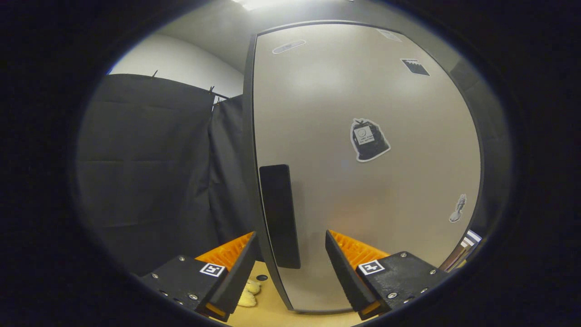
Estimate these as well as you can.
Query: Tell me if the spot at column 194, row 190 is farther away than the spot at column 235, row 144.
Result: No.
Query: distance the spot at column 217, row 102 and the spot at column 221, row 222
Result: 111 centimeters.
Query: Tell me which of the spot at column 207, row 75 and the spot at column 221, row 222 is more distant from the lens.
Result: The spot at column 207, row 75.
Query: Depth to the spot at column 236, row 126, please.
Result: 100 centimeters.
